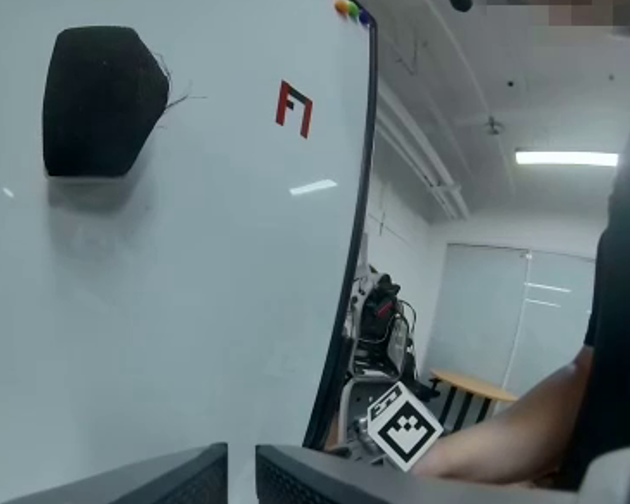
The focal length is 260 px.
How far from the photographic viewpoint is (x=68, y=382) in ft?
0.393

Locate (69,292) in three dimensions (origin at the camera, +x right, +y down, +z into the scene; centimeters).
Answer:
(-17.1, 2.0, 13.0)

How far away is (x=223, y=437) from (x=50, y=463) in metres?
0.179

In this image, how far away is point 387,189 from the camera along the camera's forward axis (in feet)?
10.390

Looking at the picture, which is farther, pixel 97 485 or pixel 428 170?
pixel 428 170

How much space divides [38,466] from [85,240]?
202mm

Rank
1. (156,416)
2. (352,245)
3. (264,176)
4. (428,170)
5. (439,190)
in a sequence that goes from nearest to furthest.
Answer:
(156,416)
(264,176)
(352,245)
(428,170)
(439,190)

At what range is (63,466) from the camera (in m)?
0.099

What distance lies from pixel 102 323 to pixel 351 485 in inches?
7.65

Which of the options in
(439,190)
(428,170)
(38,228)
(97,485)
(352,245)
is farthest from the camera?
(439,190)

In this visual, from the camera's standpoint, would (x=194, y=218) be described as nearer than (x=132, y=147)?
No

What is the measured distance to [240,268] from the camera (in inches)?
9.56

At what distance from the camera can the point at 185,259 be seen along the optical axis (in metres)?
0.201

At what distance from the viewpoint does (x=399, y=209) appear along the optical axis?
132.77 inches

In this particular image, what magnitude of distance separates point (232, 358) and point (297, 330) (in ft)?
0.302

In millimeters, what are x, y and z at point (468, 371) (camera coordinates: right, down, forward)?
(2070, 1405, 3117)

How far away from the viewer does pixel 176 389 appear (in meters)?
0.188

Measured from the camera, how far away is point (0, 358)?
3.33 inches

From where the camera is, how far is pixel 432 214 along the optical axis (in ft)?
13.341

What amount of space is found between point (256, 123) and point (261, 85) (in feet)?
0.157

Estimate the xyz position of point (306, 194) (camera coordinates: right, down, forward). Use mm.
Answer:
(-9, -66, 309)

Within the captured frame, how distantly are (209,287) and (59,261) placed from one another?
0.126m

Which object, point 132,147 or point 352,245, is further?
point 352,245
